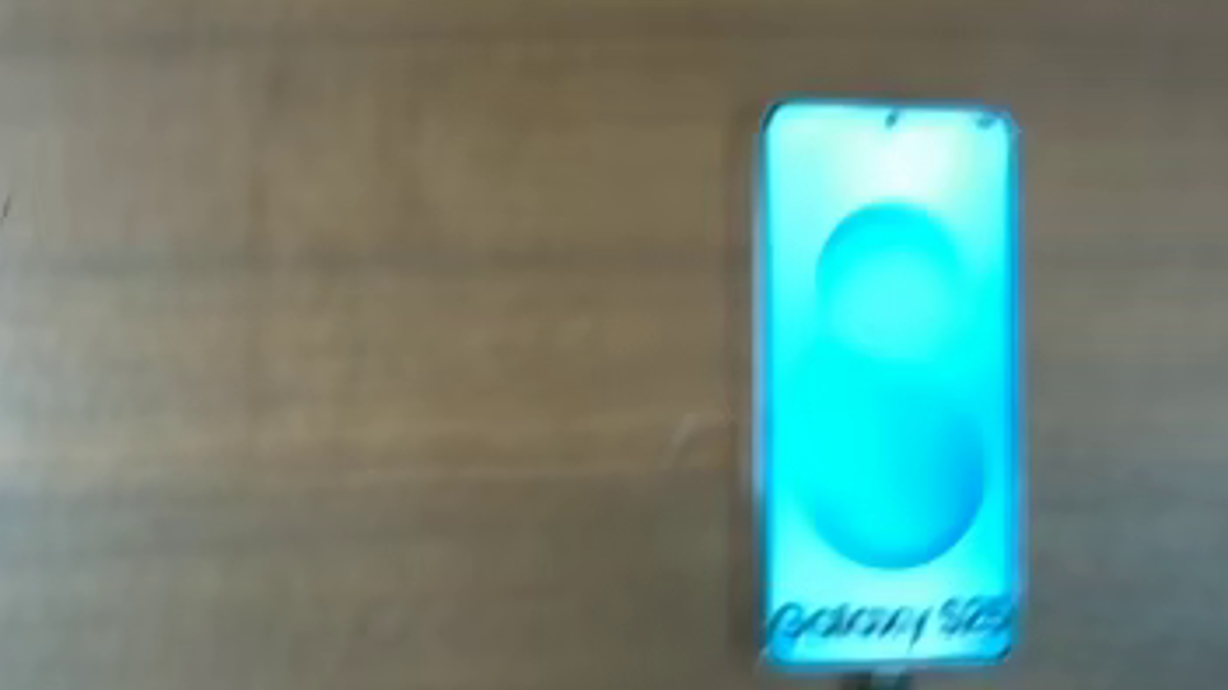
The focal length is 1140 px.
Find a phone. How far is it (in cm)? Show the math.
Location: (890, 450)
Edges: (886, 106), (886, 667)
Size in pixels = 667 - 106 = 561 px
Actual size ≈ 14.4 cm
Distance from the camera = focal length × actual size / size in pixels = 1140 × 14.4 / 561 = 29.3 cm
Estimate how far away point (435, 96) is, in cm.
28.2
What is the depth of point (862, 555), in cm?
29.0
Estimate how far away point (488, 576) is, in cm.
28.3
